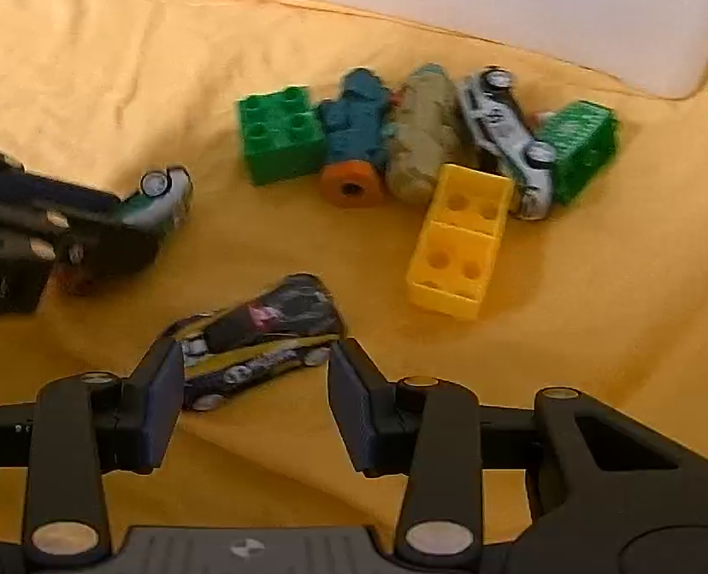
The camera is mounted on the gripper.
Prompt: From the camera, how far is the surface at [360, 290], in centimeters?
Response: About 20.5 cm.

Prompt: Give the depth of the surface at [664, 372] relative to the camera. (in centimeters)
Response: About 17.8 cm.

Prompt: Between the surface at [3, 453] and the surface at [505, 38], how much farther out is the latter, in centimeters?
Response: About 15.9 cm.

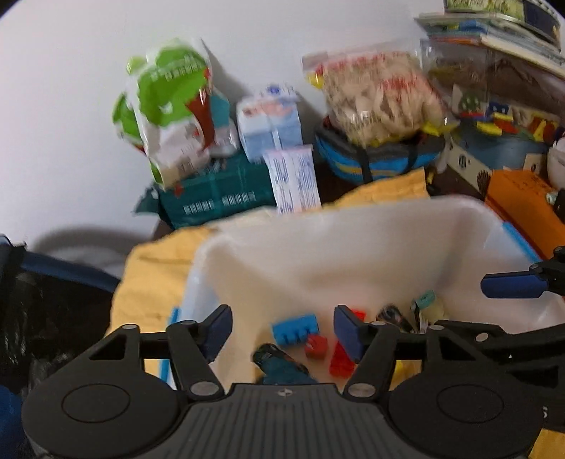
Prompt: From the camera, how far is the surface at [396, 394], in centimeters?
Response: About 5.2 cm.

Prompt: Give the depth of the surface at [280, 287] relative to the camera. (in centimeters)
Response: About 22.9 cm.

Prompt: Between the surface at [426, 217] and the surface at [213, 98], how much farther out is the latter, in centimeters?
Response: About 20.2 cm.

